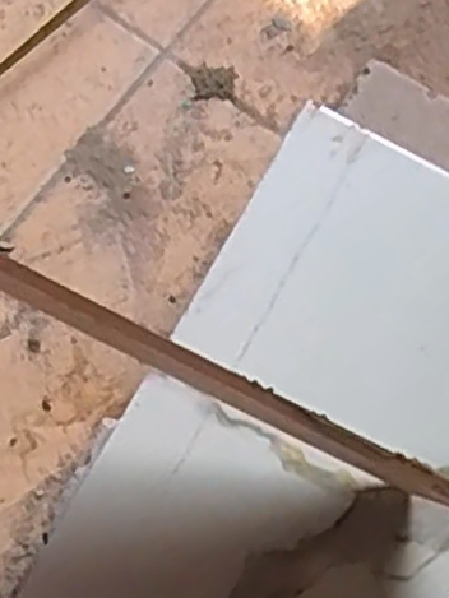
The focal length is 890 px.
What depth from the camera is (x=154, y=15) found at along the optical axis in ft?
2.328

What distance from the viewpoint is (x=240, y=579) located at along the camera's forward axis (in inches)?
21.36

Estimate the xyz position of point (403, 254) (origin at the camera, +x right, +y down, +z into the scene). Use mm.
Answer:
(116, -31, 602)

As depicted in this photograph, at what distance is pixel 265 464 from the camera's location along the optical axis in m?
0.556

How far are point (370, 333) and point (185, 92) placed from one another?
249mm

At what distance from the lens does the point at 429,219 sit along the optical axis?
1.999 feet

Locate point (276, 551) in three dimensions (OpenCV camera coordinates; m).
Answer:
(0.028, 0.145, 0.548)

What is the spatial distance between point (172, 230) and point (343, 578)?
268 millimetres

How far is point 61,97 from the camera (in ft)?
2.247

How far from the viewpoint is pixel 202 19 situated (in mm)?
714

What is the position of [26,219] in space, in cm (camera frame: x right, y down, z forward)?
(-15.1, -6.0, 66.1)

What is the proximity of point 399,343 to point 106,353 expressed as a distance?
0.204 m

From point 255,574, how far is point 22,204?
30.9 cm

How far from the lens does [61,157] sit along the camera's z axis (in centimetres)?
67.3

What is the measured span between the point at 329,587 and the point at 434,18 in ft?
1.485

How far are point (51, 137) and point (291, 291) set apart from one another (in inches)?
9.24

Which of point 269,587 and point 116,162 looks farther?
point 116,162

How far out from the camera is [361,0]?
732 millimetres

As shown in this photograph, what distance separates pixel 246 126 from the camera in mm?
696
